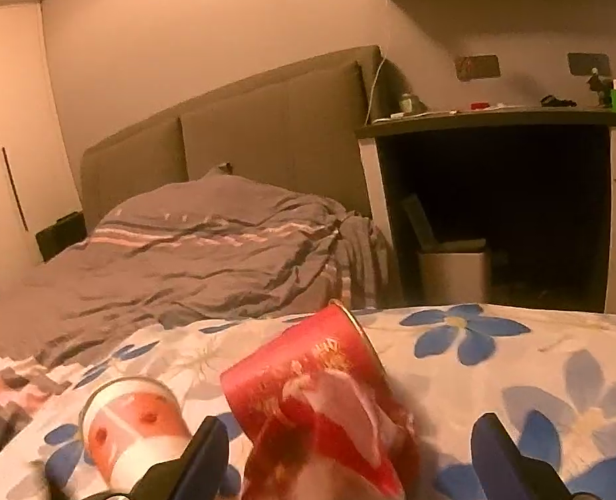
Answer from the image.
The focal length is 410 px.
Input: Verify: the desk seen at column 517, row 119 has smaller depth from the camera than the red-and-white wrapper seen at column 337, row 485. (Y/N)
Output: N
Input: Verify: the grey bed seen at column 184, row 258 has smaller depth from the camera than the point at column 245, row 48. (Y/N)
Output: Y
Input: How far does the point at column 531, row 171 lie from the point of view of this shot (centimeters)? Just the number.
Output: 119.7
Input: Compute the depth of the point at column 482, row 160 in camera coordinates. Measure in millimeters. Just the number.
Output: 1306
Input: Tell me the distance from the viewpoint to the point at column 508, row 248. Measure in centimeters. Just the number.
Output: 135.1
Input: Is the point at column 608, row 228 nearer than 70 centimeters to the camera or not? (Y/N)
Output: N
